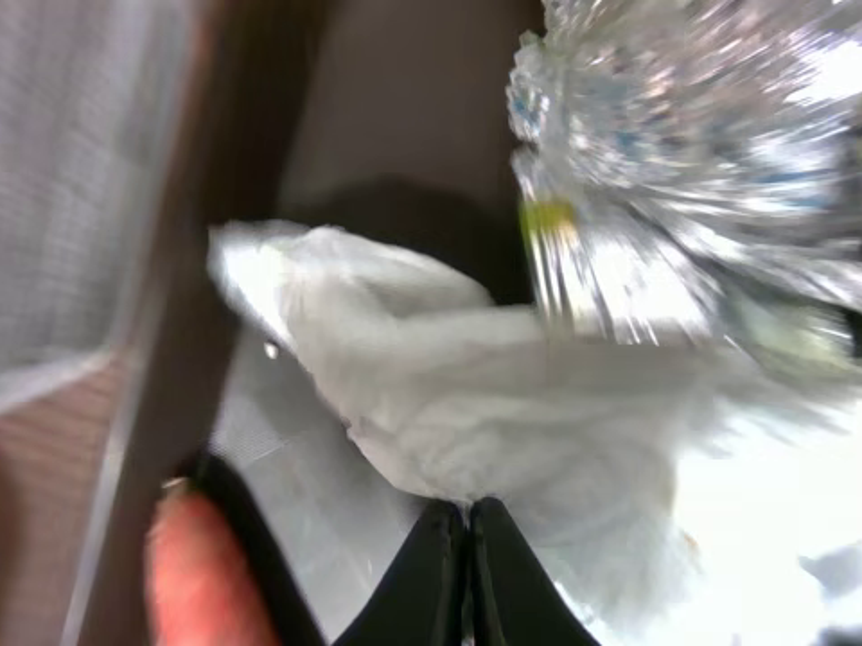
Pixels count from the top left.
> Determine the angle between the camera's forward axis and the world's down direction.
7°
